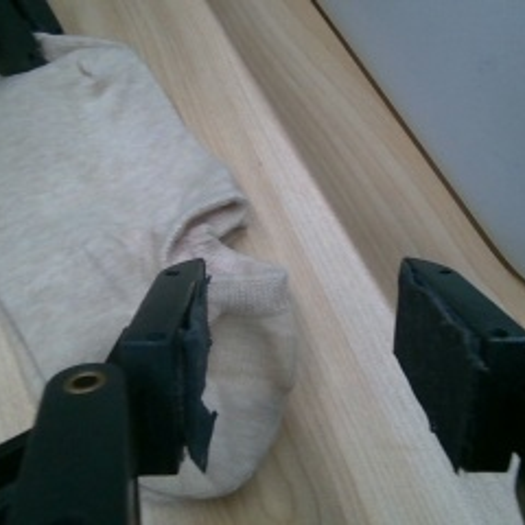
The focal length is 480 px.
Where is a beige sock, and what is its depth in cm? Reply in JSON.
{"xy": [103, 197], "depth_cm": 17.3}
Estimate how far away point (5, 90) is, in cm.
18.9
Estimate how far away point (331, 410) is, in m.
0.147
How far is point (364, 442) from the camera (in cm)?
14.4
